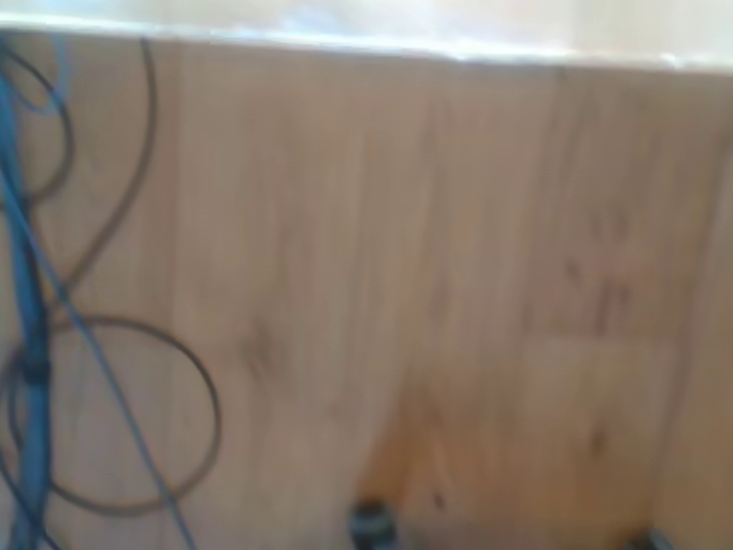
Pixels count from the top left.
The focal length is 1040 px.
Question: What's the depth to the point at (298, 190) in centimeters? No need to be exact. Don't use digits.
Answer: Thirty-three centimetres.

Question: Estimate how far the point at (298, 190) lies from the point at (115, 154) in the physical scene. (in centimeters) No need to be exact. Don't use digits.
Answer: Six centimetres.

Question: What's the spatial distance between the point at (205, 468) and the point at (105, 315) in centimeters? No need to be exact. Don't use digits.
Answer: Seven centimetres.

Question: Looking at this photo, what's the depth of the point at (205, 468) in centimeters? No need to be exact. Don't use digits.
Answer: Thirty-six centimetres.

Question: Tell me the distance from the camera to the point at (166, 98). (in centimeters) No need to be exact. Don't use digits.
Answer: Thirty-two centimetres.

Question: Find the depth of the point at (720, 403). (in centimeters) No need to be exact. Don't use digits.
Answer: Thirty-eight centimetres.

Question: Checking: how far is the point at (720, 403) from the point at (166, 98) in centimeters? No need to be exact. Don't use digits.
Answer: Twenty-two centimetres.

